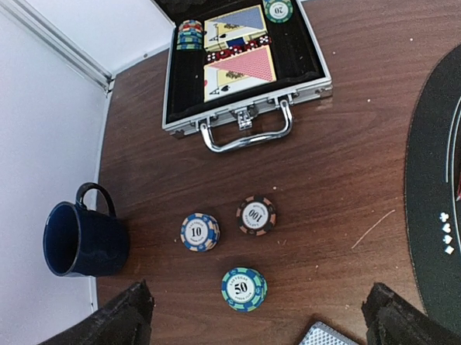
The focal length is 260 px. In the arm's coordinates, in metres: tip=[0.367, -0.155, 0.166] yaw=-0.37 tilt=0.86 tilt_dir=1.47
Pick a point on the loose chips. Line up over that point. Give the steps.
Loose chips: at (256, 215)
Where the gripper would land: (305, 282)
Offset right in the image: about -0.045 m
Offset up in the image: about 0.067 m
Image right, in the arm's axes = (cos(yaw), sin(yaw)) = (cos(-0.37), sin(-0.37)) = (0.932, -0.362)
Image up, in the arm's axes = (-sin(yaw), cos(yaw)) = (0.362, 0.932)
Move = offset right * image right + offset up * image up = -0.045 * (0.932, -0.362) + 0.067 * (0.362, 0.932) = (-0.018, 0.079) m
Target = tip + move = (0.367, -0.155) + (-0.018, 0.079) = (0.349, -0.076) m
Length of the move = sqrt((-0.018)^2 + 0.079^2) = 0.081 m
Lined up before the move (within 0.02 m)? 0.081 >= 0.02, so no
